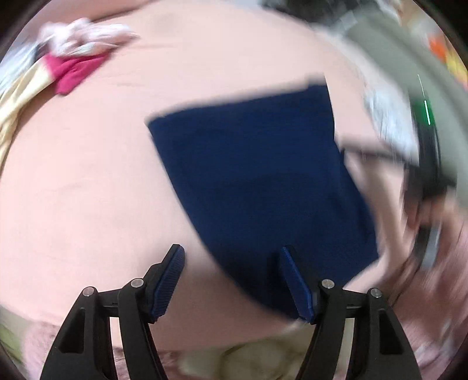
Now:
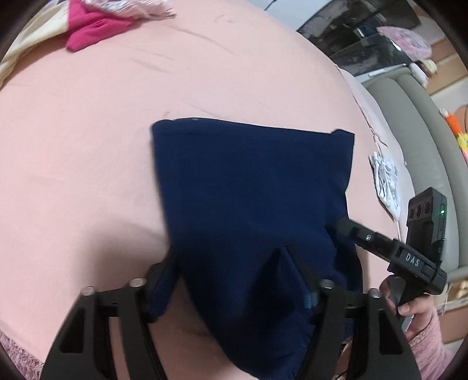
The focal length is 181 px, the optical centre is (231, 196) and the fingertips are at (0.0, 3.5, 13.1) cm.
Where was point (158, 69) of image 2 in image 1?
[139, 83]
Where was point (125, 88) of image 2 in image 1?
[116, 105]
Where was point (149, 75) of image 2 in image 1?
[132, 90]
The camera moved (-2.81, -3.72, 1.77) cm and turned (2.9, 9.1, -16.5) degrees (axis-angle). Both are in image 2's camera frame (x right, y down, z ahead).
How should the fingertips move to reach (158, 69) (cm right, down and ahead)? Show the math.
Same point in image 1: (139, 83)
Lens distortion: too large to triangulate
Estimated depth ≈ 13.3 cm
Right of the camera ≈ -7.2 cm
Down from the camera ≈ -12.5 cm
Offset = (right, down, depth) - fingertips = (-7.2, -12.5, 13.3) - (0.0, 3.5, 13.1) = (-7.2, -16.0, 0.2) cm
Would closing now pinch that exact spot? no
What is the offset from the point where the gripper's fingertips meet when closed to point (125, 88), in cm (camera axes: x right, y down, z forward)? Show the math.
Same point in image 1: (116, 105)
Lens distortion: too large to triangulate
Estimated depth ≈ 11.2 cm
Right of the camera ≈ -9.0 cm
Down from the camera ≈ -9.2 cm
Offset = (right, down, depth) - fingertips = (-9.0, -9.2, 11.2) - (0.0, 3.5, 13.1) = (-9.0, -12.7, -1.9) cm
Would closing now pinch that exact spot? no
